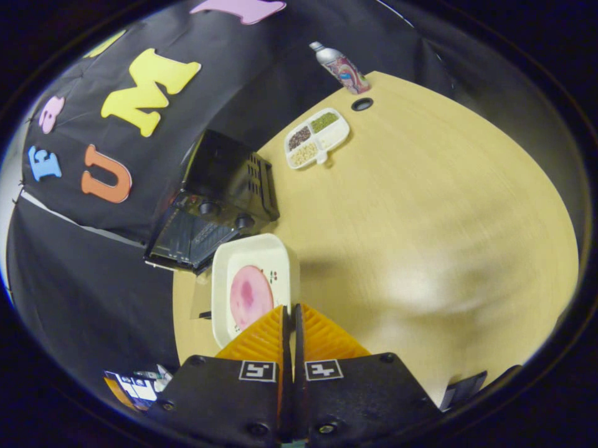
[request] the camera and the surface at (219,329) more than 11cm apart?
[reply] yes
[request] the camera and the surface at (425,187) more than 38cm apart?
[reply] no
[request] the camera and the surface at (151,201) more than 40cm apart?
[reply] yes
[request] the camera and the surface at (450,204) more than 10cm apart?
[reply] yes
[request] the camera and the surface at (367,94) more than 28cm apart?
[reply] yes
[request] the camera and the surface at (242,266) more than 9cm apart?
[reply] yes
